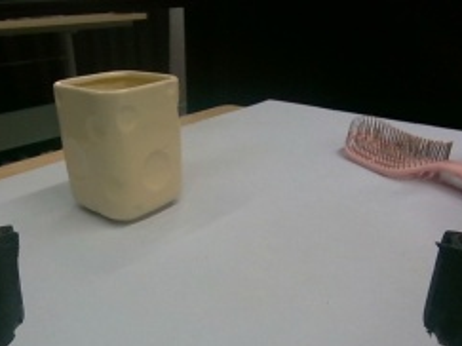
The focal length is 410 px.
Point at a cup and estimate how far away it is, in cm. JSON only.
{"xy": [115, 105], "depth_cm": 29.8}
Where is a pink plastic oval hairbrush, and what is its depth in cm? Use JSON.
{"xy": [404, 156], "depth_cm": 44.1}
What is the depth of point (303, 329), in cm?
23.6
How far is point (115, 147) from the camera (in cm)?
31.3
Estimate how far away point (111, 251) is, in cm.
31.3
